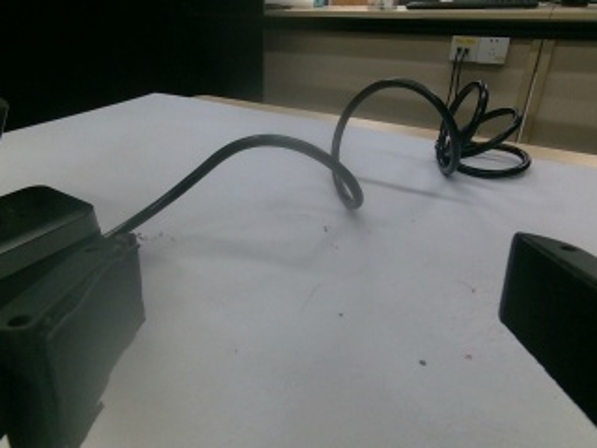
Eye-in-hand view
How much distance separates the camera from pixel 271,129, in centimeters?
Around 48.1 centimeters.
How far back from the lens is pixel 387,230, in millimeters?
Estimated at 283 millimeters.
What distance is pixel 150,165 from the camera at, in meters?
Around 0.394 meters.
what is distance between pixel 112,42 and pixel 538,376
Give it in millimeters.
Best guess: 1194 millimeters.
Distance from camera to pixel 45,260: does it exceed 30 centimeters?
no
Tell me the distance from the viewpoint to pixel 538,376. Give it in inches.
It's about 7.0 inches away.
